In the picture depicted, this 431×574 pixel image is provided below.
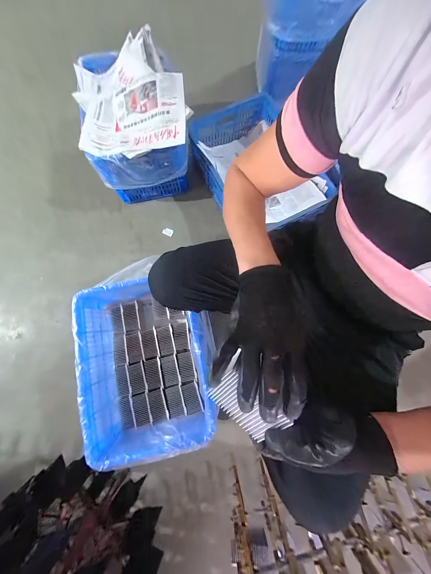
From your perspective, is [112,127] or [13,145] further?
[13,145]

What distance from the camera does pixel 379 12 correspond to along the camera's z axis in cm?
14.6

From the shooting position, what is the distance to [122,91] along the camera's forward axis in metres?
0.710

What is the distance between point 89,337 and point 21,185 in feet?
3.976

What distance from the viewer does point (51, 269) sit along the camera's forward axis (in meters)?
0.833

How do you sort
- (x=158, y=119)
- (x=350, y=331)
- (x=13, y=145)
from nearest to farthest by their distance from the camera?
(x=350, y=331), (x=158, y=119), (x=13, y=145)

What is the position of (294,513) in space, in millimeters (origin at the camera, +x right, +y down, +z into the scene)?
(122, 352, 290)

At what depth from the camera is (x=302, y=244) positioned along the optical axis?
0.388 metres

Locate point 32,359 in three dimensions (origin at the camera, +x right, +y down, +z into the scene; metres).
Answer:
(-0.779, 0.309, 0.796)

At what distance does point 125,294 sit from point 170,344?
0.234 metres

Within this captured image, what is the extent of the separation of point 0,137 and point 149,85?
3.150 ft

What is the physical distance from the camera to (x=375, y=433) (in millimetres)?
237

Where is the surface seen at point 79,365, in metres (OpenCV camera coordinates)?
(-0.386, 0.222, 0.530)

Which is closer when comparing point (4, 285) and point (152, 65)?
point (152, 65)

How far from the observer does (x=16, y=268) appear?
2.655ft

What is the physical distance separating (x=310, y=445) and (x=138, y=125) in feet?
3.228

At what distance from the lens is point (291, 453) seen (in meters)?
0.206

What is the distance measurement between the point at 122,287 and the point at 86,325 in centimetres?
16.3

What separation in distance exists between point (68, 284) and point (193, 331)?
68.9cm

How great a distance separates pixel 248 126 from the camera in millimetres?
937

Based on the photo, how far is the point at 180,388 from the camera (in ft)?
2.055

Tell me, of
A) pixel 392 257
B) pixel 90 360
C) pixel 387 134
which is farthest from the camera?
pixel 90 360

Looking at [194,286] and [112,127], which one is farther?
[112,127]
